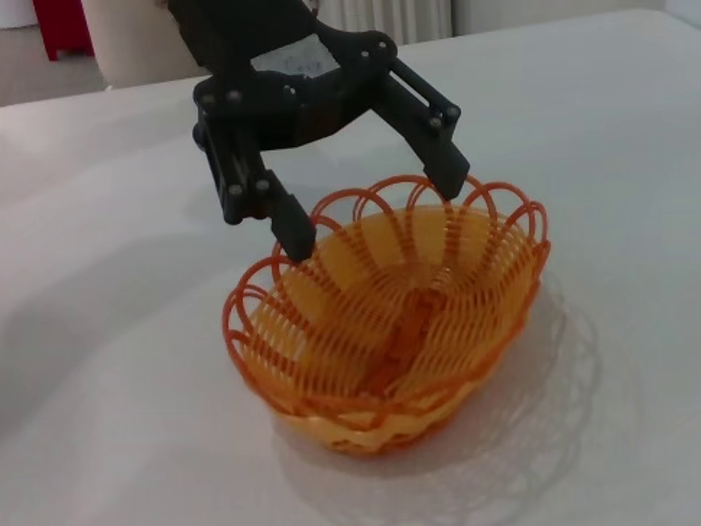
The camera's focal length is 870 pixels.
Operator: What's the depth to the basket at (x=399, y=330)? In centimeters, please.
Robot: Approximately 39.3cm.
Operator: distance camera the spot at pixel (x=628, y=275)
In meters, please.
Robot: It's roughly 0.426m from the lens.
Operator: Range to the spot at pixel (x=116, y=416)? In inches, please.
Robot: Approximately 14.9in.
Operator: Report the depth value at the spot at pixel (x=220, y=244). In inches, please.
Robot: That's 19.4in.
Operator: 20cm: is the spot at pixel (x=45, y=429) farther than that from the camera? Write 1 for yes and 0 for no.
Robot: 1
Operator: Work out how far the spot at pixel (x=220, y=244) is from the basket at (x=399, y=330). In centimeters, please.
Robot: Looks like 14.3cm.
